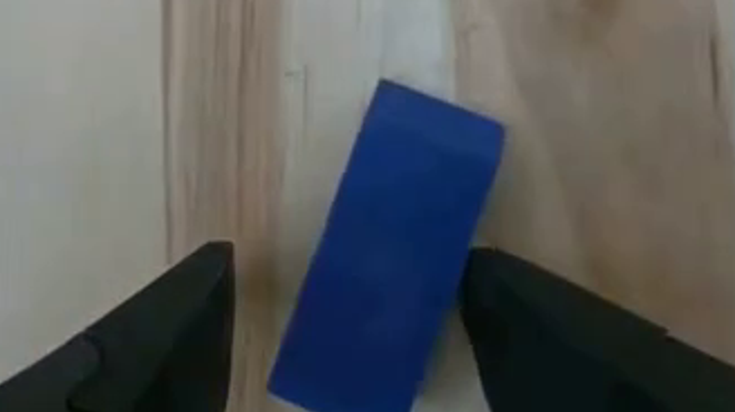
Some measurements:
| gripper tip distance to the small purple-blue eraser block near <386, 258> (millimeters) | 21 |
